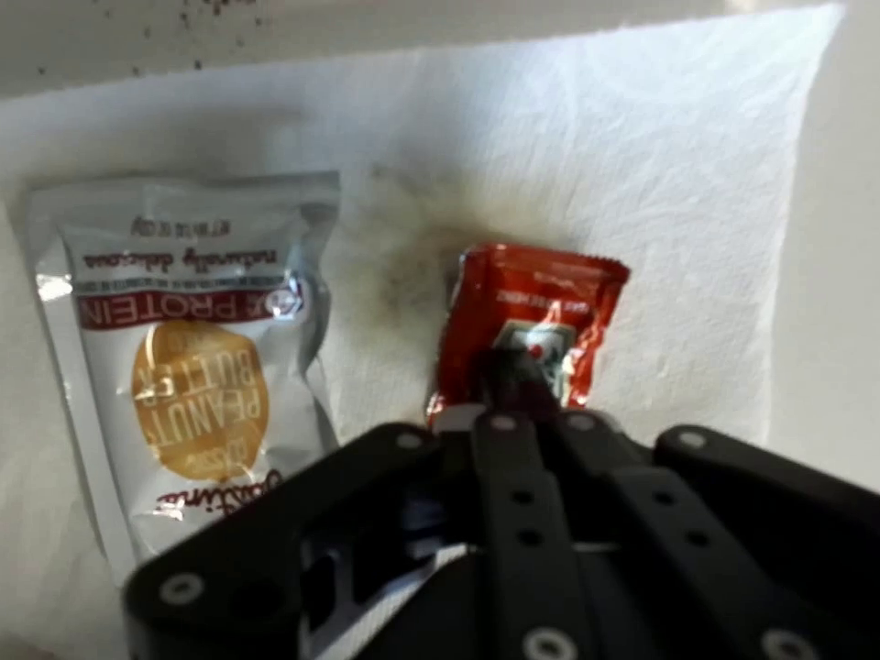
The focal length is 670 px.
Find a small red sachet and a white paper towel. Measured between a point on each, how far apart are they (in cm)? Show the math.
Small red sachet: at (538, 294), depth ≈ 15.3 cm
White paper towel: at (603, 143), depth ≈ 15.0 cm
Difference across the image ≈ 3.6 cm
Depth difference = 15.3 - 15.0 = 0.3 cm
Straight-line distance = √(difference across the image² + depth difference²) = √(3.6² + 0.3²) = 3.6 cm
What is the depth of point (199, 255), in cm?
14.7
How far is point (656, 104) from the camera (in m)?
0.143
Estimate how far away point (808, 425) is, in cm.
17.9
